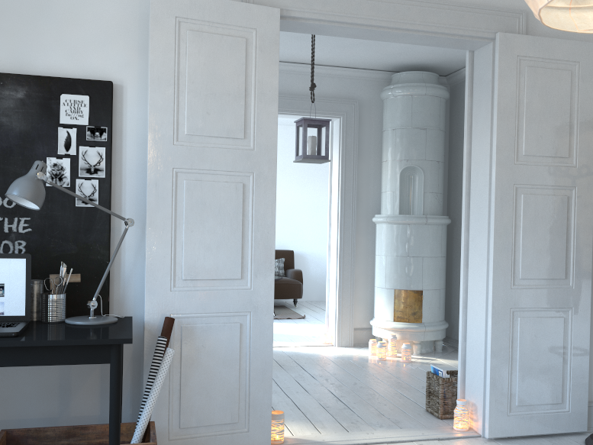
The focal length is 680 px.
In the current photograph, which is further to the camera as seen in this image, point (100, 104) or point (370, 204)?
point (370, 204)

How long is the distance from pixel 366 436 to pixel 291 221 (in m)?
7.10

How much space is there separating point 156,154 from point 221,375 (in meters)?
1.15

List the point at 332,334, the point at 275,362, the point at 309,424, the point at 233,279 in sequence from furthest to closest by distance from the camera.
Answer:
the point at 332,334, the point at 275,362, the point at 309,424, the point at 233,279

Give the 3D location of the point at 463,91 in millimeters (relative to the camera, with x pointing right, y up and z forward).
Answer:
(1702, 1328, 6863)

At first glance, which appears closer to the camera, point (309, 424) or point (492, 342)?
point (492, 342)

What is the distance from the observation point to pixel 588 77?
3.98m

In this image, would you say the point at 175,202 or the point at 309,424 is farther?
the point at 309,424

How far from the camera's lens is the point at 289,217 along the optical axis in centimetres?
1084

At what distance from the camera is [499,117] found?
12.6ft

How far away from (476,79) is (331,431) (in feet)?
7.53

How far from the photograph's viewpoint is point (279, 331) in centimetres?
774

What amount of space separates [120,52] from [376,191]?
3957 mm

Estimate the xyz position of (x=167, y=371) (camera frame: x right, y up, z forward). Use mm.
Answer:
(-589, -681, 3101)

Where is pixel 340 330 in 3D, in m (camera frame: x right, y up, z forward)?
(0.44, -1.09, 6.82)

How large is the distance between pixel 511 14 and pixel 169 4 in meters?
1.96

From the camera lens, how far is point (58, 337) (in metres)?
2.68

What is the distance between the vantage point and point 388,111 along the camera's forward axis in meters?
6.64

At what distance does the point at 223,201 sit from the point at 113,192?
0.55 m

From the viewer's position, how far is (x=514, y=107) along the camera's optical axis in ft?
12.7

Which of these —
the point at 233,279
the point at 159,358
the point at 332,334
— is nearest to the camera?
the point at 159,358

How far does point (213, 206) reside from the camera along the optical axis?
3.42 metres

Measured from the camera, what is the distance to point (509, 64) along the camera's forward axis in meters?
3.86
